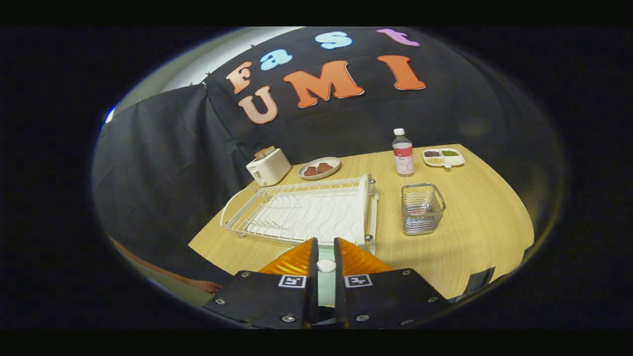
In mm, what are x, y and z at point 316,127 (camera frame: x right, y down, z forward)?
(-21, -308, 718)

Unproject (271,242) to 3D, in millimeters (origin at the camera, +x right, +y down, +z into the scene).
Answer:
(-132, 176, 390)

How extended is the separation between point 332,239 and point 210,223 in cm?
58.4

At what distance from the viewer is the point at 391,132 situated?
62.0cm

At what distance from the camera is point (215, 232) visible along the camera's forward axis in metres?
0.519

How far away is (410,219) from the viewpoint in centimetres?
26.2

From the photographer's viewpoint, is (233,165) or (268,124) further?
(233,165)

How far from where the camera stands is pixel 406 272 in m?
0.072

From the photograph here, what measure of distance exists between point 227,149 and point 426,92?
1175mm

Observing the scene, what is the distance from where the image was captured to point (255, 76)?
1.955 feet

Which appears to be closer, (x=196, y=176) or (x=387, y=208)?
(x=387, y=208)

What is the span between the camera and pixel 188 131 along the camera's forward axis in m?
0.736

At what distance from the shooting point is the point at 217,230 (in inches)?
20.68

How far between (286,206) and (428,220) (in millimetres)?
419

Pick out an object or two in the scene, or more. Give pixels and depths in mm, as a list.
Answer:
- divided white tray (443, 157): 448 mm

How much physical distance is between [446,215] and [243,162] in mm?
1140

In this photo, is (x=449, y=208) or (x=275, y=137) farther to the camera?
(x=275, y=137)

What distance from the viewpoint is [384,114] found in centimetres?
58.1
